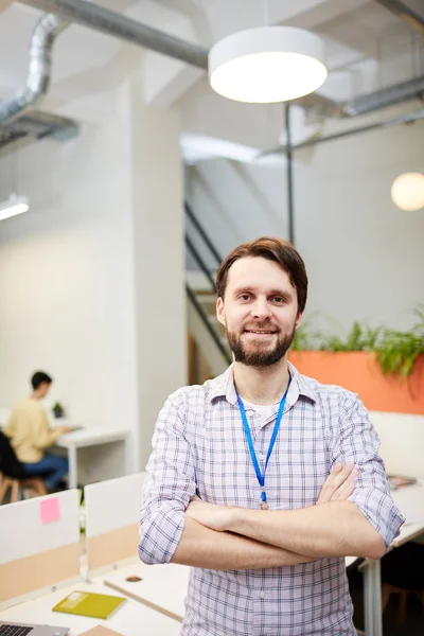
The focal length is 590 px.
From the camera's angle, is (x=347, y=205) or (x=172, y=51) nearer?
(x=172, y=51)

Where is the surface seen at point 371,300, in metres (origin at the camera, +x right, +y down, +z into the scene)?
(1.65, -0.18, 6.08)

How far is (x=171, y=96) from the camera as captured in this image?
5.13 meters

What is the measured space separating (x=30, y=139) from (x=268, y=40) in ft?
15.5

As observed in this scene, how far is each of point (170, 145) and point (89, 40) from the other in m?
1.08

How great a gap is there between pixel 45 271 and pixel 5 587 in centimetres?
450

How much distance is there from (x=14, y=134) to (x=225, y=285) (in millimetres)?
5492

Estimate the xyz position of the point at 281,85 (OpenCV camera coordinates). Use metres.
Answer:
(0.31, -1.04, 2.62)

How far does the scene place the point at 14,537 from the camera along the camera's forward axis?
6.98ft

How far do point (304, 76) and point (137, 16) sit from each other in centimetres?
261

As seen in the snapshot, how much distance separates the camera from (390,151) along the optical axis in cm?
595

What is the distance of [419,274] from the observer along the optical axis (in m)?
5.71

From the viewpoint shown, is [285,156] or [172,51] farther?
[285,156]

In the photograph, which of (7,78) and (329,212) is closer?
(7,78)

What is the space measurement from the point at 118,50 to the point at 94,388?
3.04 meters

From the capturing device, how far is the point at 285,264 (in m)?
1.46

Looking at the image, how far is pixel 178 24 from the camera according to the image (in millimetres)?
4684

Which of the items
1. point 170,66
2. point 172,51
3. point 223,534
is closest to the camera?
point 223,534

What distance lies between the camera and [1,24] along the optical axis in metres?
4.62

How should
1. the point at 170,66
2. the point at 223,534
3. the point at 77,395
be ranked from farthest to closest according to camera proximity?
the point at 77,395 → the point at 170,66 → the point at 223,534

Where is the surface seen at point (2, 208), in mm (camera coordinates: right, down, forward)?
(-1844, -966, 5180)

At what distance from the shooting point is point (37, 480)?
481 centimetres

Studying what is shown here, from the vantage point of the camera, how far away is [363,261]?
618cm
